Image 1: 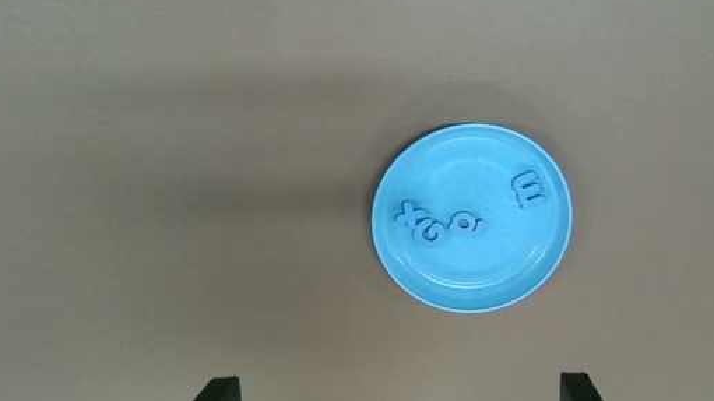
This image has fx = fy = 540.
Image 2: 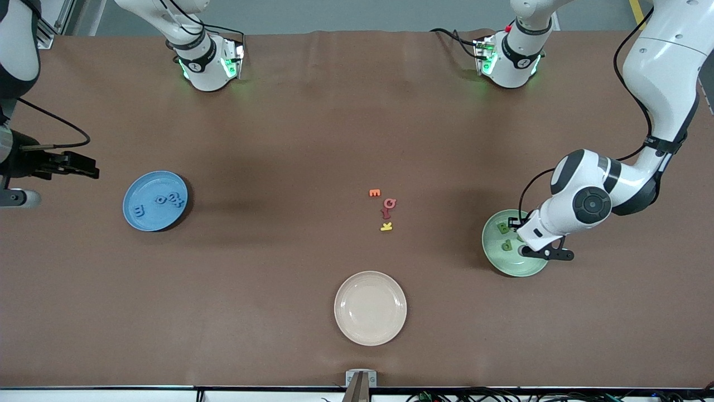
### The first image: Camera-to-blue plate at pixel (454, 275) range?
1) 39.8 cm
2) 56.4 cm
2

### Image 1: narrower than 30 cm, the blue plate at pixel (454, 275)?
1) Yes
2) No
1

